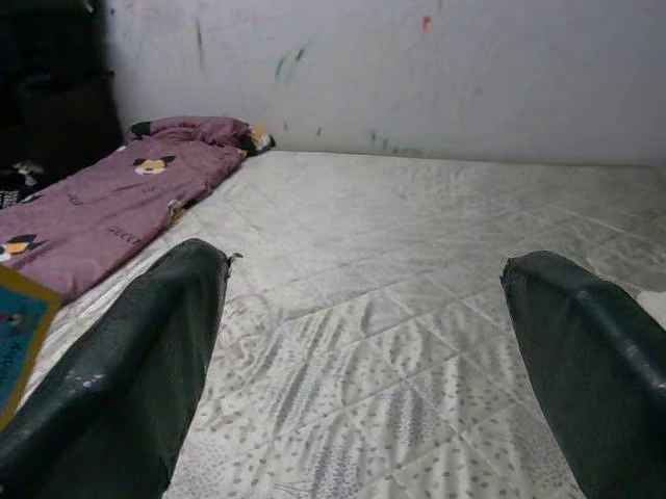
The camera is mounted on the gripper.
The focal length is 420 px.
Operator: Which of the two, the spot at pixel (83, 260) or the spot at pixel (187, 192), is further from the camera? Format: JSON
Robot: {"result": "spot at pixel (187, 192)"}
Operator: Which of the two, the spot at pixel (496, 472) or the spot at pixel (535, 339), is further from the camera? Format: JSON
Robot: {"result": "spot at pixel (496, 472)"}
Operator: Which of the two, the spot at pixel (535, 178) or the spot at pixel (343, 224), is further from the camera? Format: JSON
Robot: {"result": "spot at pixel (535, 178)"}
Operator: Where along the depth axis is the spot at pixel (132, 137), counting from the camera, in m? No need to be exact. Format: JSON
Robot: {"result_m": 1.50}
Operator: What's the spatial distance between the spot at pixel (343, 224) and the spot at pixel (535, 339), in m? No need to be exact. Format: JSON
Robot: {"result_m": 0.89}
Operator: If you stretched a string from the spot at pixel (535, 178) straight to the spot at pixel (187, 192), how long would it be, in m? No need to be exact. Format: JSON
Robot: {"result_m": 0.94}
